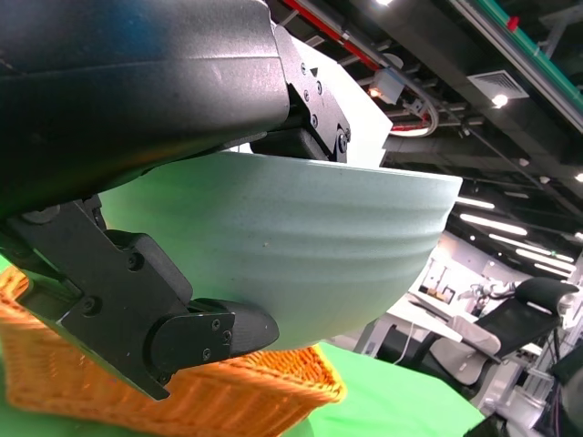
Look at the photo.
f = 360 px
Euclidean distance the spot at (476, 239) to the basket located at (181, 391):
6047 millimeters
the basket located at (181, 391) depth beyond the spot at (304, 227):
165 millimeters
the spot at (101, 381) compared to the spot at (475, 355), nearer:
the spot at (101, 381)
